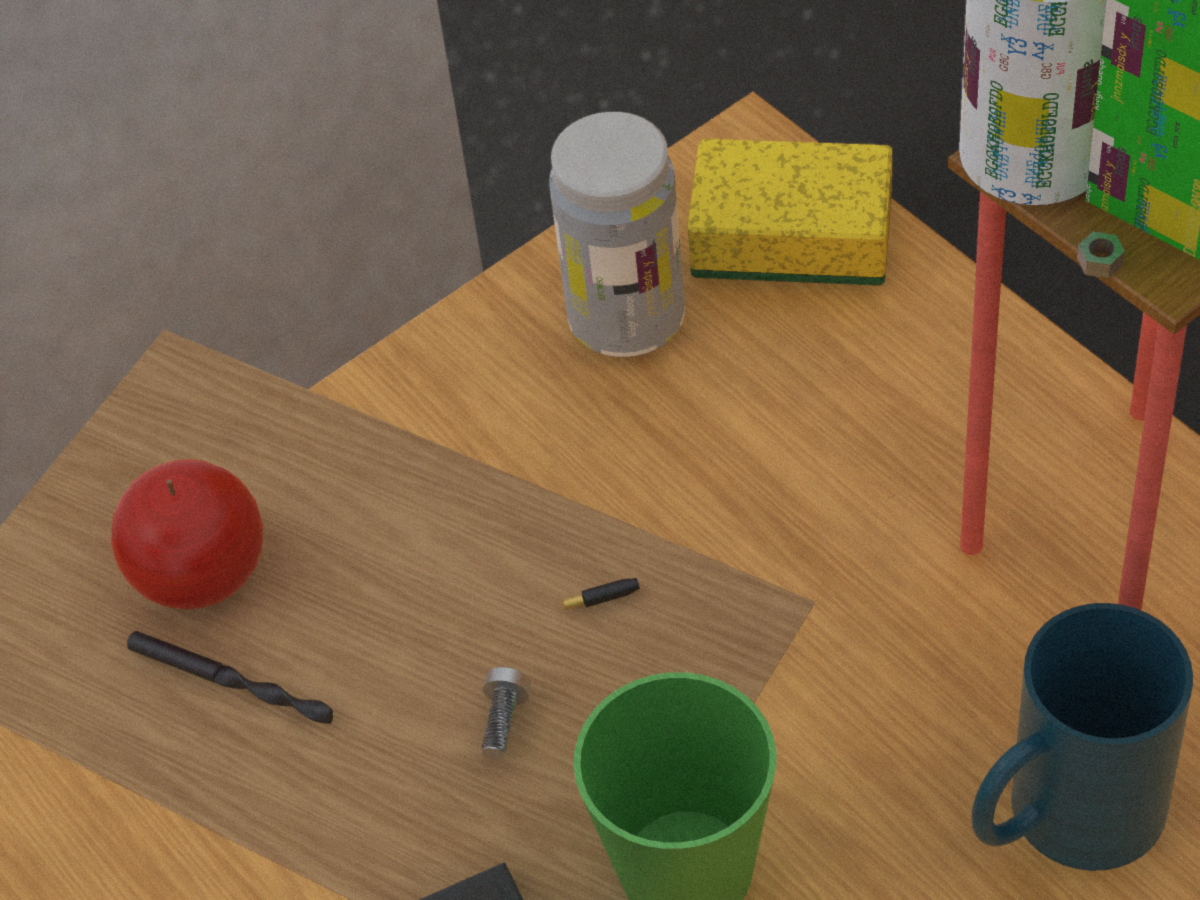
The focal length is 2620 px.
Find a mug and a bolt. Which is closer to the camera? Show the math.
Mug: pixel (1078, 773), depth ≈ 114.1 cm
Bolt: pixel (503, 703), depth ≈ 126.5 cm
Comparison: 114.1 < 126.5
Closer to the camera: mug
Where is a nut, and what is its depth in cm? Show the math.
Location: (1102, 246)
Edges: (1078, 251), (1123, 258)
Size in pixels = sqrt((1123 - 1078)^2 + (258 - 251)^2) = 46 px
Real size ≈ 1.8 cm
Distance = focal length * real size / size in pixels = 2620 * 1.8 / 46 = 102.5 cm
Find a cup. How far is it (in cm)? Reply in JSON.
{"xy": [678, 785], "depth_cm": 122.2}
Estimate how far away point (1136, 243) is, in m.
1.057
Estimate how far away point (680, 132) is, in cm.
236.2
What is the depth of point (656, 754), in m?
1.203
